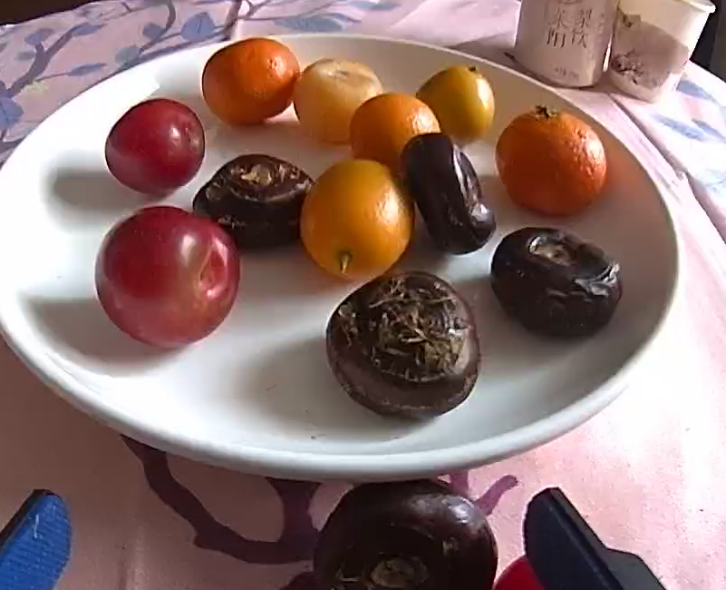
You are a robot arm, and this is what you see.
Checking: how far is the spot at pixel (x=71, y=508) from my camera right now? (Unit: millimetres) Roughly 128 mm.
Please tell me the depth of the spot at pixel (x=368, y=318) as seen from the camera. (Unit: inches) Roughly 5.7 in.
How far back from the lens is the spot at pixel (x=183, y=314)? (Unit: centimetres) Roughly 14.2 cm.
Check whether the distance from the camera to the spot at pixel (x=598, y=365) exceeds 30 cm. No.
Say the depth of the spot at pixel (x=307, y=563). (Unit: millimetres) Roughly 127 mm.
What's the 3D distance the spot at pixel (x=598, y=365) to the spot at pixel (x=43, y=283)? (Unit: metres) Roughly 0.173 m.
